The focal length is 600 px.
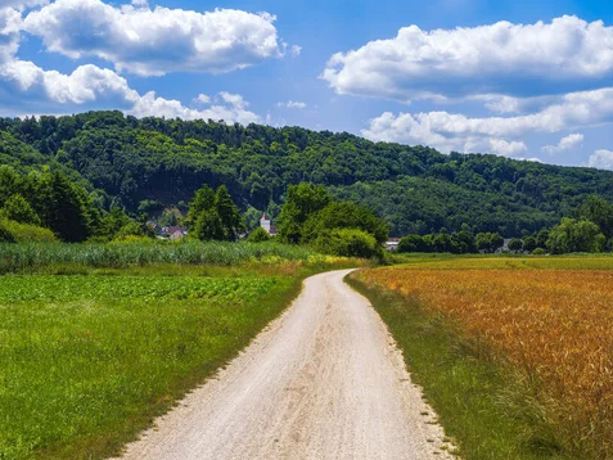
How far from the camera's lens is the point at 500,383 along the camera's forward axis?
1260 centimetres

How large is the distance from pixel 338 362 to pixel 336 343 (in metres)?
3.13

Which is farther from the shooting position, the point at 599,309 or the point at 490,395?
the point at 599,309

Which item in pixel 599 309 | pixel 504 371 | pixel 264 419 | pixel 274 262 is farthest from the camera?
pixel 274 262

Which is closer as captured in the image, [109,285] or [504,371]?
[504,371]

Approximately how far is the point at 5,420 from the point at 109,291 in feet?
86.2

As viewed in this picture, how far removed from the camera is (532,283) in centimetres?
3735

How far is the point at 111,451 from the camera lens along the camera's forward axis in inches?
358

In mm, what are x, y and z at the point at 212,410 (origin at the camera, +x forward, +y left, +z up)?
(11454, 1778, -3428)

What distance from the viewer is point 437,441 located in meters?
9.82

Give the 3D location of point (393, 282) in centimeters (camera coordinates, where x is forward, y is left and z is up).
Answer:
(3871, -563, -336)

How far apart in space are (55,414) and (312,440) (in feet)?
14.9

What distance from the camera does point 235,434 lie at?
32.5 feet

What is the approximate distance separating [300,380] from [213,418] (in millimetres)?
3563

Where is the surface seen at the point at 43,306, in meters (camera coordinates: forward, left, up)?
(27.39, 11.86, -3.45)

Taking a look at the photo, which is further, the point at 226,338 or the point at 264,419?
the point at 226,338

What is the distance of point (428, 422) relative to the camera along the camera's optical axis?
10.9 meters

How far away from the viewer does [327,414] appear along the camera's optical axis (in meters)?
11.3

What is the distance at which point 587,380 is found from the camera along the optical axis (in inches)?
381

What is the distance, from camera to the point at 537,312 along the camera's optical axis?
61.9 ft

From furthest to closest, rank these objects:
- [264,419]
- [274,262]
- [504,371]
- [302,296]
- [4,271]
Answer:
1. [274,262]
2. [4,271]
3. [302,296]
4. [504,371]
5. [264,419]

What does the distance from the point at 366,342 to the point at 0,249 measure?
46808 mm

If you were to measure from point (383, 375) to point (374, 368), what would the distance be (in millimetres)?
947
